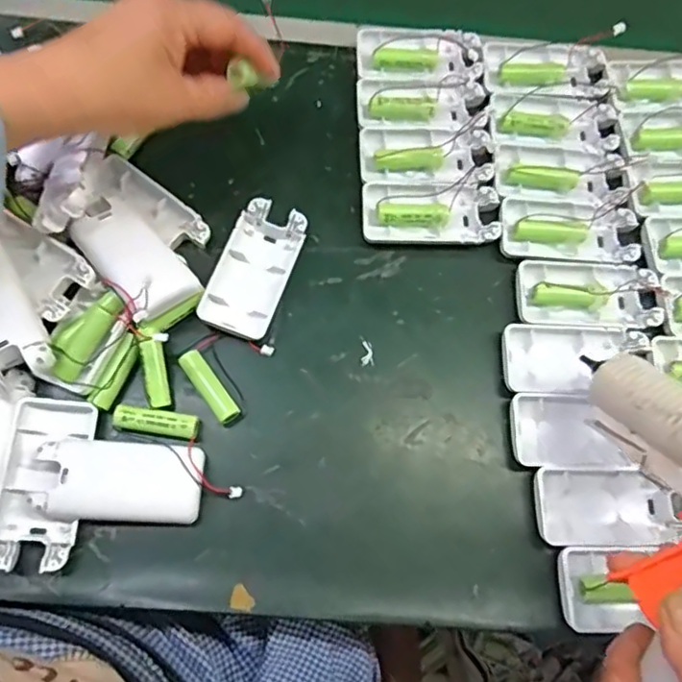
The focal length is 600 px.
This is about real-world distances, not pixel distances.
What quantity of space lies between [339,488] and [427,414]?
0.07 meters

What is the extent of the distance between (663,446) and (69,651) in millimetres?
331

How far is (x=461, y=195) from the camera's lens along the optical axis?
0.43m

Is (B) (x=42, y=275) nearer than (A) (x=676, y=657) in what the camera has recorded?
No

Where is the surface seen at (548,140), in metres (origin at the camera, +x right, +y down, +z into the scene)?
(0.153, -0.147, 0.440)

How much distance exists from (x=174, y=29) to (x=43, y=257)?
164 millimetres

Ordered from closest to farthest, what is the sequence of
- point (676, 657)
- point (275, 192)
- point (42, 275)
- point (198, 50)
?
1. point (676, 657)
2. point (198, 50)
3. point (42, 275)
4. point (275, 192)

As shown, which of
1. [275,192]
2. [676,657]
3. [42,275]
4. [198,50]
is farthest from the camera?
[275,192]

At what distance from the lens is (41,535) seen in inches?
13.55

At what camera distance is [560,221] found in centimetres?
41.2

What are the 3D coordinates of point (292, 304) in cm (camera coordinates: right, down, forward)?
(-3.3, -2.4, 40.1)

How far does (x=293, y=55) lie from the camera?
46.1 cm

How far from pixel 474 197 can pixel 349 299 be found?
117 millimetres

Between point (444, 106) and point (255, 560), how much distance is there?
0.35 metres

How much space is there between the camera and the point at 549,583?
35.0 centimetres

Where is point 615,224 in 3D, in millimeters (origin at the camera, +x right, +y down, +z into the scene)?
(193, -82, 421)

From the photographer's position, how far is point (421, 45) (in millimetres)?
456

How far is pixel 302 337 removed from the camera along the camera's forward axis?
1.291ft

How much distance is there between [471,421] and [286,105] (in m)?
0.27

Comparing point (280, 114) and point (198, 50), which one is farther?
point (280, 114)

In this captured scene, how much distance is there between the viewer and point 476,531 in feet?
1.19

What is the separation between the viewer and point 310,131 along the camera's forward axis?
17.56 inches

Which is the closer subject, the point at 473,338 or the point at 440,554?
the point at 440,554
